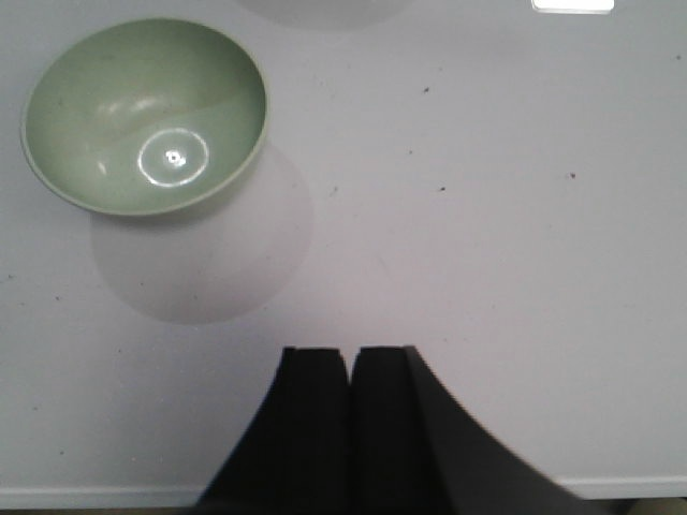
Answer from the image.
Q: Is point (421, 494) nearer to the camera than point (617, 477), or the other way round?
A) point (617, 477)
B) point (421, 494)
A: B)
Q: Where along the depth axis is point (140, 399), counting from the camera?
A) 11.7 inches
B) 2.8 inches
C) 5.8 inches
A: A)
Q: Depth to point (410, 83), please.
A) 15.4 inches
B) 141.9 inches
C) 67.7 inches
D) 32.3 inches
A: A)
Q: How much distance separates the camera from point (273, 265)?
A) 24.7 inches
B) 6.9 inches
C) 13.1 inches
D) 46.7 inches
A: C)
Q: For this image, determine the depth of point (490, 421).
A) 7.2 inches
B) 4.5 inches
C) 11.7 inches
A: C)
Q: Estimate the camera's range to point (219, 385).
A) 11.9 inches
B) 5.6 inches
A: A)
